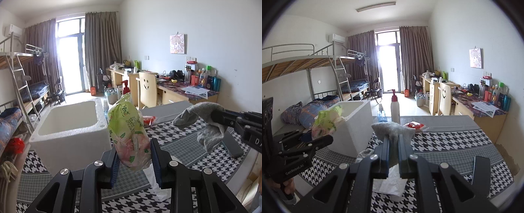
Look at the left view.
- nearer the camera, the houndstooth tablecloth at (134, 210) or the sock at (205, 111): The sock
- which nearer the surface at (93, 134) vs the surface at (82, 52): The surface at (93, 134)
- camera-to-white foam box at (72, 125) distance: 0.33 m
